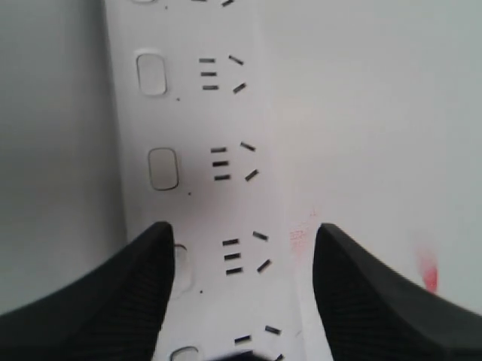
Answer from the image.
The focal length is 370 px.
1. Pulling a string tight with the switch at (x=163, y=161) as the anchor and the strip as the far end, which way does it stretch in the image, right or left?
1: left 2: right
2
2. Does a band rising from the image's bottom edge touch the switch before it touches the strip?
1: no 2: yes
1
3. Suppose the picture is reflected across a vertical line. Would the switch then sit to the right or left of the strip?
1: left 2: right
2
